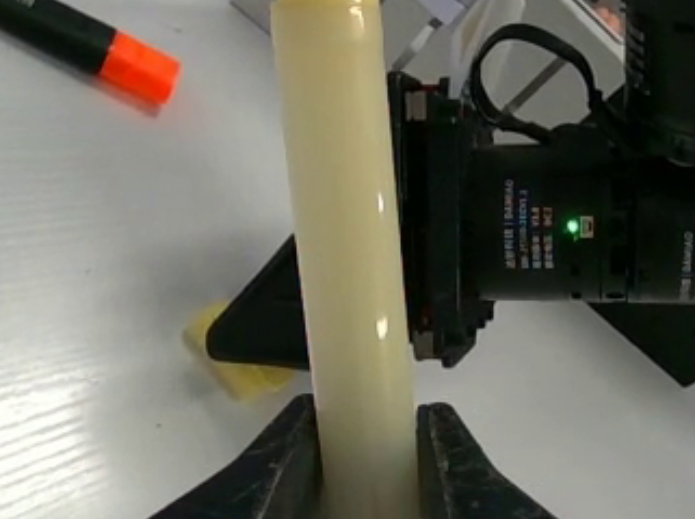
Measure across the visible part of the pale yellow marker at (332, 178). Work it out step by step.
True size ≈ 1.5 cm
Opposite edges: (289, 182), (395, 173)
Size in the image = sqrt((395 - 289)^2 + (182 - 173)^2) = 106 px
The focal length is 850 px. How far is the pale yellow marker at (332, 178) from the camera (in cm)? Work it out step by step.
Depth = focal length * true size / size in the image = 850 * 1.5 / 106 = 12.0 cm
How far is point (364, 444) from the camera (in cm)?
12.6
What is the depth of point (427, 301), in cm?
29.2
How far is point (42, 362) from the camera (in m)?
0.296
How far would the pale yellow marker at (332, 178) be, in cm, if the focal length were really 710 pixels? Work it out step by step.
Depth = focal length * true size / size in the image = 710 * 1.5 / 106 = 10.0 cm
